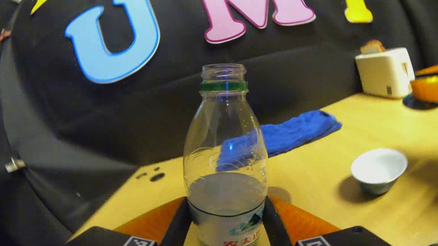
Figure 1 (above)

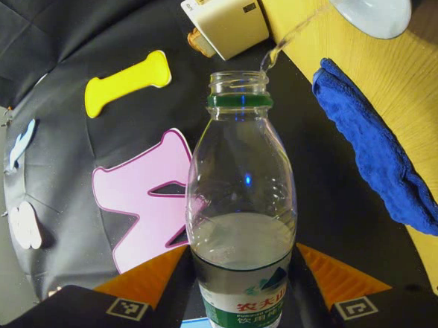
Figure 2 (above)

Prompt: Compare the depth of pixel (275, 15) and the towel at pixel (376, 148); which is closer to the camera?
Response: The towel at pixel (376, 148).

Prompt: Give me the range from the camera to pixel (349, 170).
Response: Approx. 421 millimetres.

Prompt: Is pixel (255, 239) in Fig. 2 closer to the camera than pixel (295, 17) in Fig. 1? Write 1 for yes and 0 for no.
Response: 1

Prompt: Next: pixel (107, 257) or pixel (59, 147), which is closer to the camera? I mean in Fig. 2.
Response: Pixel (107, 257).

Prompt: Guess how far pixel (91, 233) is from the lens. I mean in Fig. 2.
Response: Approx. 542 millimetres.

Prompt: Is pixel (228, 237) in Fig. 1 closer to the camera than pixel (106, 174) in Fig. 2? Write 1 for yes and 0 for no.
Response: 1

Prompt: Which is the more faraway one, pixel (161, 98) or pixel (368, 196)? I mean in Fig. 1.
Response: Pixel (161, 98).

